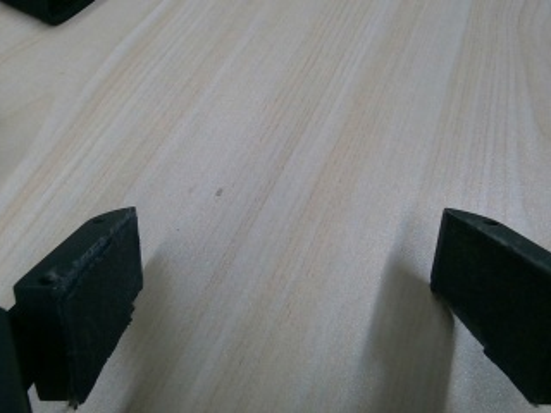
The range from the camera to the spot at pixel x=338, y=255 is 11.1 cm.
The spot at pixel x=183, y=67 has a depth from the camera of 14.3 cm.
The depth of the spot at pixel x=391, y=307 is 10.5 cm.
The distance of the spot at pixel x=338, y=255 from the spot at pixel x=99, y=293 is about 6.7 cm.
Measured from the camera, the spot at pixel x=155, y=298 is 10.2 cm away.
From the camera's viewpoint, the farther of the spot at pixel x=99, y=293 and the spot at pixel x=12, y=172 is the spot at pixel x=12, y=172.
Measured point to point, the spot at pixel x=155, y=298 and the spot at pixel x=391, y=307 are 6.6 cm apart.
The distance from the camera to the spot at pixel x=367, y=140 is 13.1 cm.
